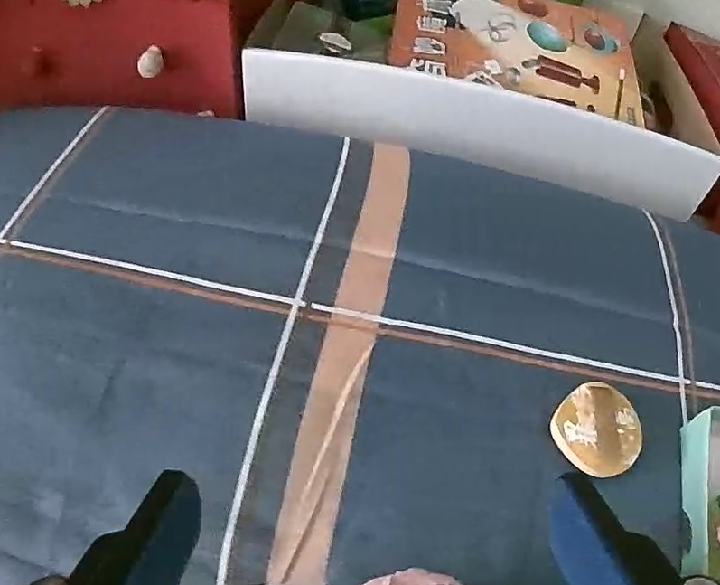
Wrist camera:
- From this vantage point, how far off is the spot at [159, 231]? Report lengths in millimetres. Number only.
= 327
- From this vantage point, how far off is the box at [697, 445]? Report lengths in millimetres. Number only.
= 253
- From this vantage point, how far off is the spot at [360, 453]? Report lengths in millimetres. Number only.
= 261
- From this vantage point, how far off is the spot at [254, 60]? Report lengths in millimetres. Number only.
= 407
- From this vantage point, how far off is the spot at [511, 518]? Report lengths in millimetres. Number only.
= 246
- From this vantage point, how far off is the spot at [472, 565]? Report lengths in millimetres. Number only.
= 232
